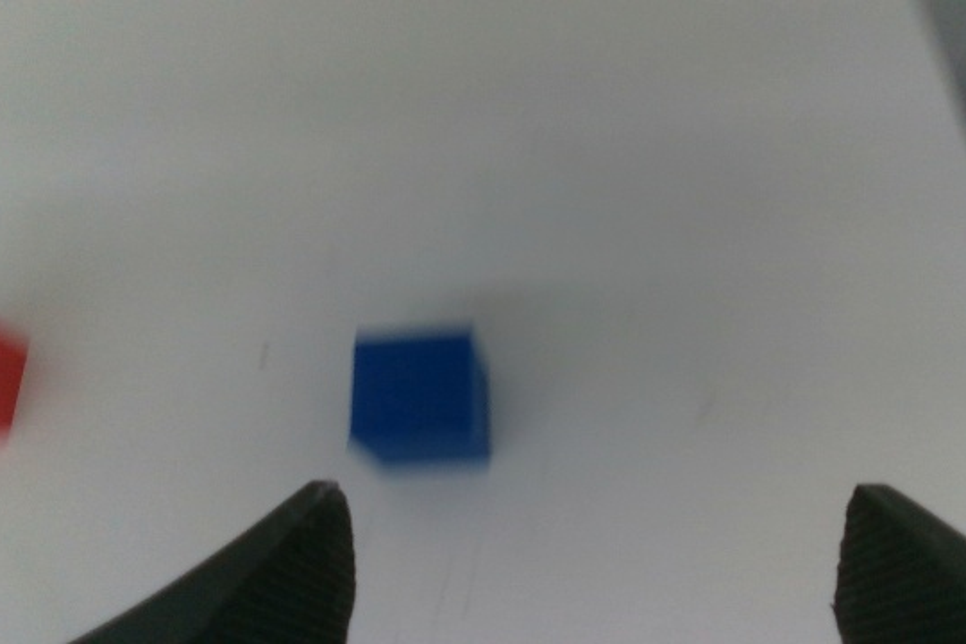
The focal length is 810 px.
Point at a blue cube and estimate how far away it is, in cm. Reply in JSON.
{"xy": [419, 414], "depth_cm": 32.3}
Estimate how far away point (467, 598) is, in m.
0.34
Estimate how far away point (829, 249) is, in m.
0.40
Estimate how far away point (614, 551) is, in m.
0.34
